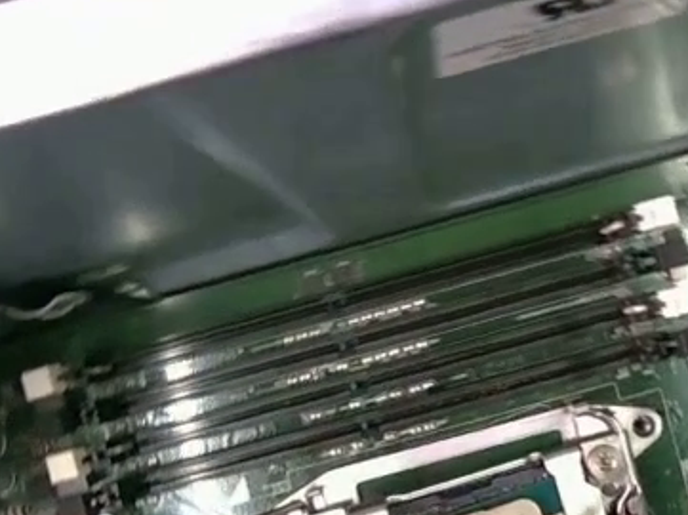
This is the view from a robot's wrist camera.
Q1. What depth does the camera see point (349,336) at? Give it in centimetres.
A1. 18.9 centimetres.

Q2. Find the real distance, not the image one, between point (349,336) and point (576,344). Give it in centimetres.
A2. 5.6 centimetres.

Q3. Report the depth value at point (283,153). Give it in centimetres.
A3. 11.0 centimetres.

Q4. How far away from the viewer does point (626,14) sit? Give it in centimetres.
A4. 8.5 centimetres.

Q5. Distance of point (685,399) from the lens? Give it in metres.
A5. 0.179 metres.

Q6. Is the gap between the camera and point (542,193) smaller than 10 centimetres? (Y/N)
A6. N.

